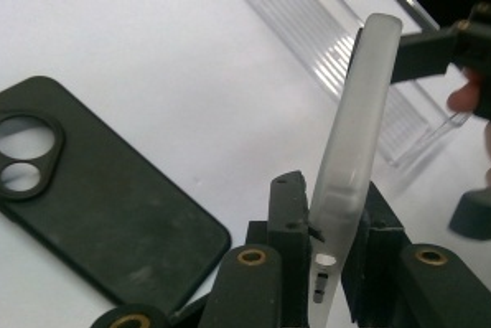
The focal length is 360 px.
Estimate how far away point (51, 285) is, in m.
0.190
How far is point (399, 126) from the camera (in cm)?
36.8
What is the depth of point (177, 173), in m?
0.247
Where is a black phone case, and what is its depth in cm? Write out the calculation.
Pixel: (106, 210)
Edges: (38, 240), (121, 140)
Apparent size = √((121 − 38)² + (240 − 140)²) = 130 px
Actual size ≈ 7.5 cm
Distance from the camera = focal length × actual size / apparent size = 360 × 7.5 / 130 = 20.8 cm
